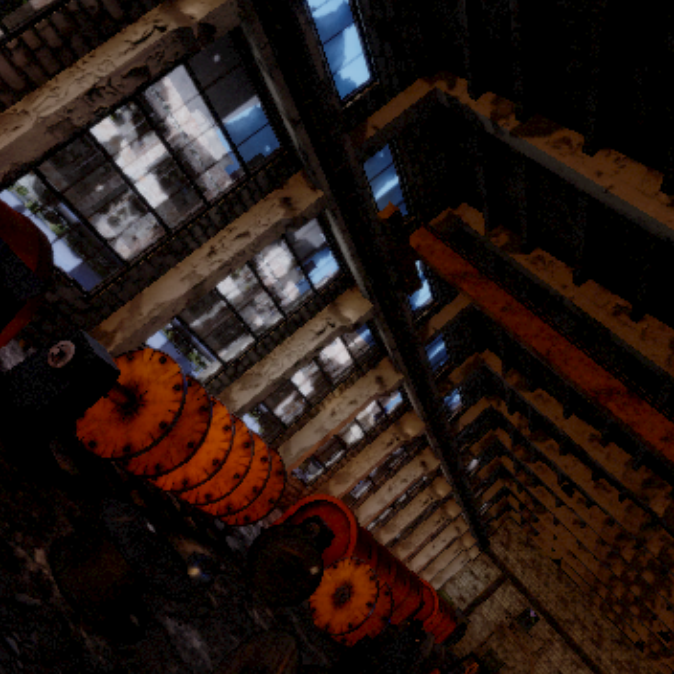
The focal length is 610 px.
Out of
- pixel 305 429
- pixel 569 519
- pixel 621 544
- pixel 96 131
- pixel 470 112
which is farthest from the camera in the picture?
pixel 569 519

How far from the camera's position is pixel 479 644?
139 feet

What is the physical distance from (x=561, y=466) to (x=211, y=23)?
23.0 metres

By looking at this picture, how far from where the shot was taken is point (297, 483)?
2301 centimetres

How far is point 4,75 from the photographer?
947cm

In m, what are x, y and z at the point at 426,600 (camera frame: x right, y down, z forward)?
(4.80, 13.96, 31.67)

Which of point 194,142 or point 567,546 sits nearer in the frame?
point 194,142

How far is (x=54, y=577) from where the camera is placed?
6835 millimetres

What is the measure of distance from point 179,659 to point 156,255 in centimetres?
791

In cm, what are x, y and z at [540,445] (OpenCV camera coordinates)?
(932, 494, 2704)

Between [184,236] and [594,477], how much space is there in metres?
20.2

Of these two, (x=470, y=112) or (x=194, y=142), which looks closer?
(x=470, y=112)

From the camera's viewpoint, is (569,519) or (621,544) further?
(569,519)

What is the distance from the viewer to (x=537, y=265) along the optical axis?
633 inches

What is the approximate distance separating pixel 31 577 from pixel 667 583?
28.6 m

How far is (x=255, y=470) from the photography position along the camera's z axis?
508 inches

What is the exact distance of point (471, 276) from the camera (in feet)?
50.0

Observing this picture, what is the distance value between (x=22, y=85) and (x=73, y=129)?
0.97 m

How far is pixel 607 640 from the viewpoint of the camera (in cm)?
4133

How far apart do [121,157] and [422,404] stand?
68.0ft

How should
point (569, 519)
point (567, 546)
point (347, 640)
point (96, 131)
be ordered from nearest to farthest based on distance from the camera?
point (347, 640) < point (96, 131) < point (569, 519) < point (567, 546)

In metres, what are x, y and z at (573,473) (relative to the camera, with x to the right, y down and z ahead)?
(10.43, 6.04, 26.00)

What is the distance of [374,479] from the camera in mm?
27925
